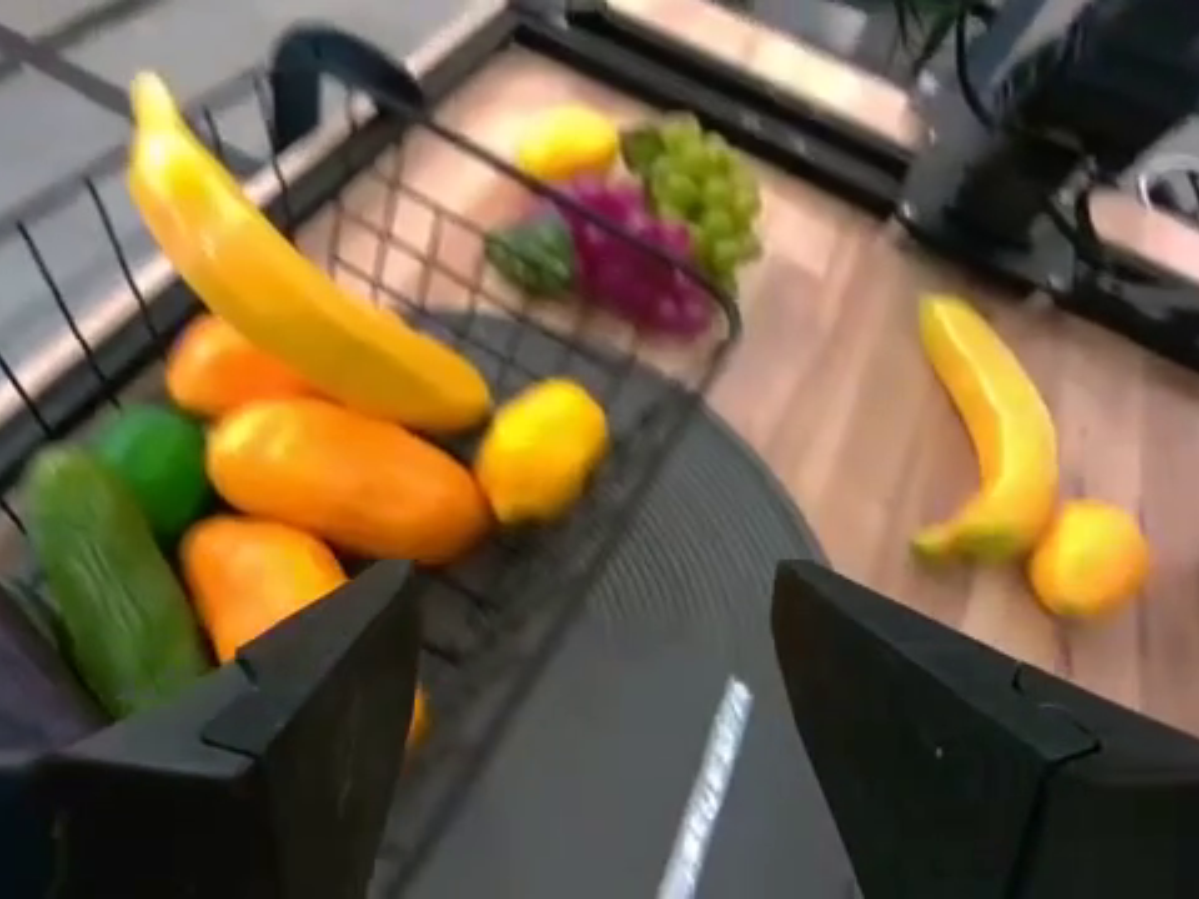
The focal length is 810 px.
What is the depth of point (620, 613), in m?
0.358
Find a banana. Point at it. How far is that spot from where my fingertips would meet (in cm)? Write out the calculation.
Where the fingertips would meet: at (614, 598), depth ≈ 11.0 cm
Banana: at (298, 275), depth ≈ 28.4 cm
Ahead = object depth - fingertip depth = 28.4 - 11.0 = 17.4 cm
Right of the fingertips ≈ -9.5 cm
Down from the fingertips ≈ -8.3 cm
Total distance = sqrt(ahead^2 + right^2 + down^2) = sqrt(17.4^2 + (-9.5)^2 + (-8.3)^2) = 21.5 cm
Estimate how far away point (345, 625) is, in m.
0.082
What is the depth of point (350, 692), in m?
0.076
